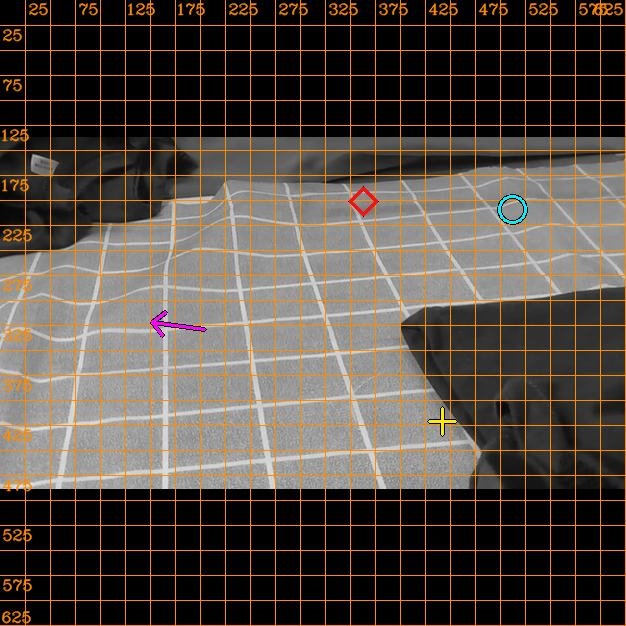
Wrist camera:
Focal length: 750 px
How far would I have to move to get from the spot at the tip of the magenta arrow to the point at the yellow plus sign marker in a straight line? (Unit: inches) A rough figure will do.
7 inches

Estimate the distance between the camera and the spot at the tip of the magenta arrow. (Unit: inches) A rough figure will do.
17 inches

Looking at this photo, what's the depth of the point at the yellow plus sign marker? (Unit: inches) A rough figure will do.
15 inches

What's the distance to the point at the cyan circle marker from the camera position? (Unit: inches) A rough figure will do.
22 inches

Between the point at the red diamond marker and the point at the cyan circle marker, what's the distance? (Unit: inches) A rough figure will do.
4 inches

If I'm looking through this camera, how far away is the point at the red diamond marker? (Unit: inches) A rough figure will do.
23 inches

